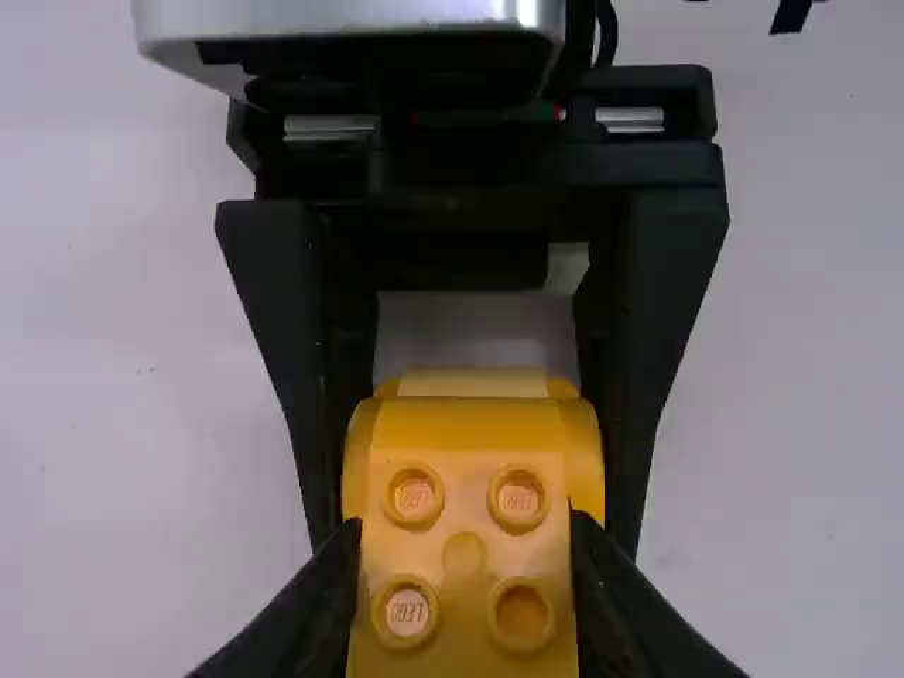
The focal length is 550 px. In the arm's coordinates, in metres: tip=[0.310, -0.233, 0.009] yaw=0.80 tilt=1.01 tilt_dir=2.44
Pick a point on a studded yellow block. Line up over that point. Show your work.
Studded yellow block: pixel (466, 544)
Where the gripper would land: (466, 544)
Offset right in the image: about 0.001 m
Offset up in the image: about -0.003 m
Image right, in the arm's axes = (cos(yaw), sin(yaw)) = (cos(0.80), sin(0.80)) = (0.697, 0.717)
Image up, in the arm's axes = (-sin(yaw), cos(yaw)) = (-0.717, 0.697)
Move = offset right * image right + offset up * image up = 0.001 * (0.697, 0.717) + (-0.003) * (-0.717, 0.697) = (0.003, -0.001) m
Goal = tip + move = (0.310, -0.233) + (0.003, -0.001) = (0.313, -0.234) m
Length of the move = sqrt(0.003^2 + (-0.001)^2) = 0.003 m
Lined up before the move (within 0.02 m)? 0.003 < 0.02, so yes
